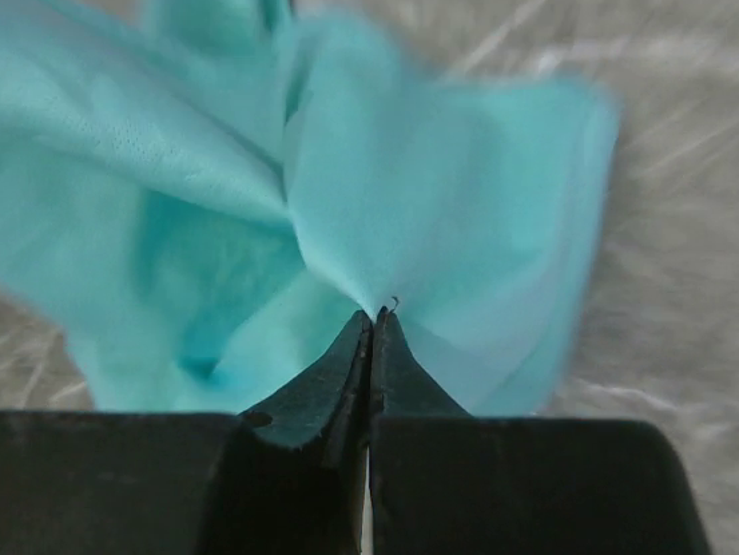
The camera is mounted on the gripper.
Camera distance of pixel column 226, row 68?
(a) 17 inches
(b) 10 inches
(b) 10 inches
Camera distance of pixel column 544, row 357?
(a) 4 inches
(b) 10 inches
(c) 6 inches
(b) 10 inches
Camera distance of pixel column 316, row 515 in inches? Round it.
2 inches.
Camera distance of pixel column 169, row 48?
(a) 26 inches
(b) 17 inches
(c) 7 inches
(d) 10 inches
(d) 10 inches
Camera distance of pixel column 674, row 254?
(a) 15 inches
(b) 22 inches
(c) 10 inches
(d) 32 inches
(c) 10 inches
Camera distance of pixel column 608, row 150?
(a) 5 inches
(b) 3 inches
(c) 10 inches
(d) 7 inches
(c) 10 inches
